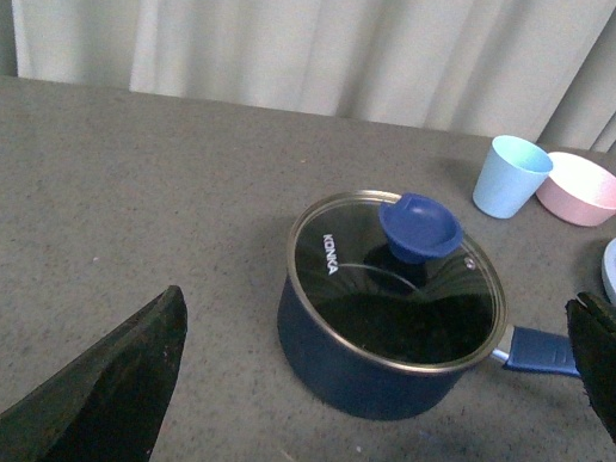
Does the pale blue cup measure wider than 0.14 metres?
=> no
Without touching the camera, which way should the pale blue cup be moved sideways so that it's centred horizontally in the frame?
=> left
